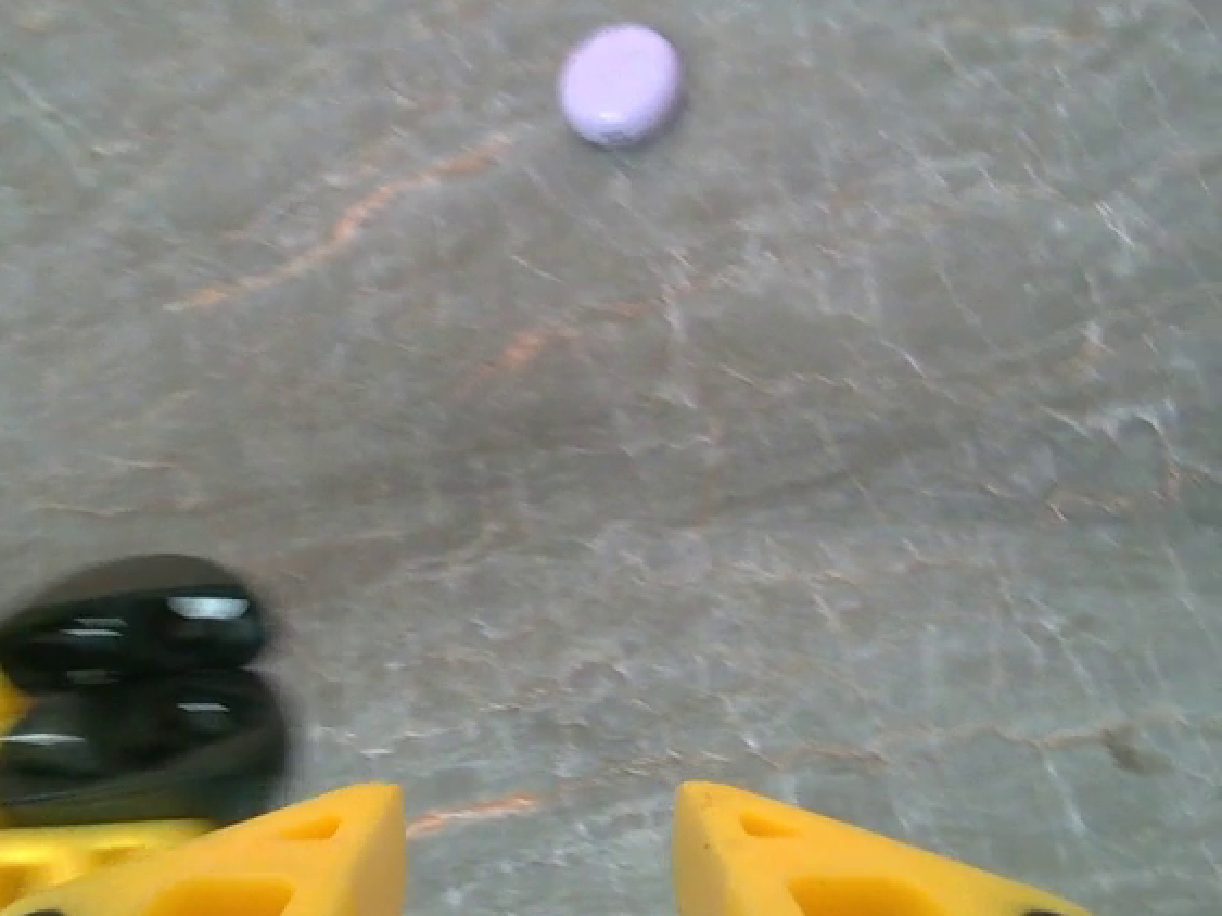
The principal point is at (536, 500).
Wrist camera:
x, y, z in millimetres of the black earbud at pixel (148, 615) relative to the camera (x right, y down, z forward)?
(-65, 19, 141)
